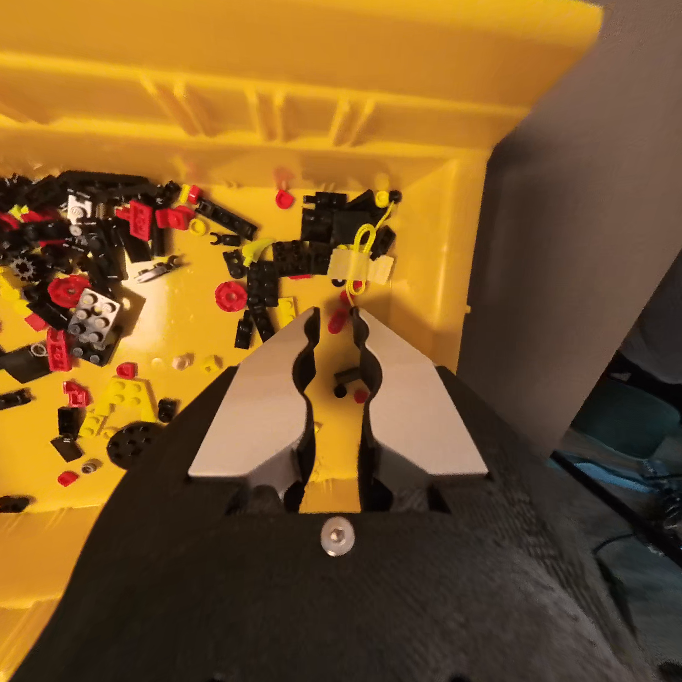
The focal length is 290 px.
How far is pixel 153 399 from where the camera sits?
0.16 meters

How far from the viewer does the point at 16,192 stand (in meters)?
0.12

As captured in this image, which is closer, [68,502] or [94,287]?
[94,287]

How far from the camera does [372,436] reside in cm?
7.3

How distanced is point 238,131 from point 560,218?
183mm

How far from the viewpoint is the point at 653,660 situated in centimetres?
167.5

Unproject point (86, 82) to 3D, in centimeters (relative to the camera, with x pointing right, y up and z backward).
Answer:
(-5.9, 6.0, -6.6)

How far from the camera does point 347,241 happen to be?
0.15 m

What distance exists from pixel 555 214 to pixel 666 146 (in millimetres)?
75

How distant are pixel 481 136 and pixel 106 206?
6.08 inches

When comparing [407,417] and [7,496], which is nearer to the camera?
[407,417]

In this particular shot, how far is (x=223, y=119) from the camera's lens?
0.267 ft

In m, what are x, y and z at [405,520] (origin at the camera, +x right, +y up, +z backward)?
(0.012, -0.033, -0.052)

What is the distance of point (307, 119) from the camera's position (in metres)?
0.08

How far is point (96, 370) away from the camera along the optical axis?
0.497 ft

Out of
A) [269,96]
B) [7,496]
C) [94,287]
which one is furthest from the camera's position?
[7,496]

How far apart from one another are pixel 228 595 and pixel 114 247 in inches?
5.95
